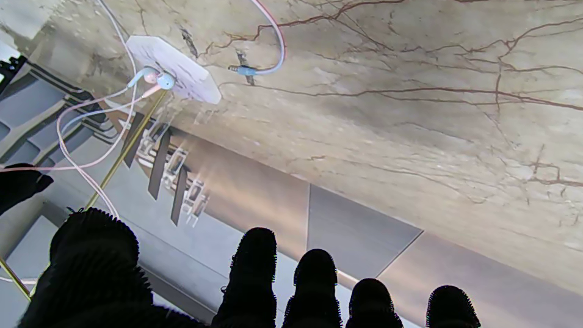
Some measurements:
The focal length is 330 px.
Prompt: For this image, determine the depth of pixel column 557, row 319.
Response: 45.0 centimeters

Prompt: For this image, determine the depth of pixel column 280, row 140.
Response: 42.0 centimeters

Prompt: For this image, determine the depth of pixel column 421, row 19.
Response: 14.2 centimeters

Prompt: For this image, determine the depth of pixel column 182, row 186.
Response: 70.7 centimeters

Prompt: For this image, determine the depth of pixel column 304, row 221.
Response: 60.1 centimeters

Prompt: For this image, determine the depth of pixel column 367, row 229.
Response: 55.8 centimeters

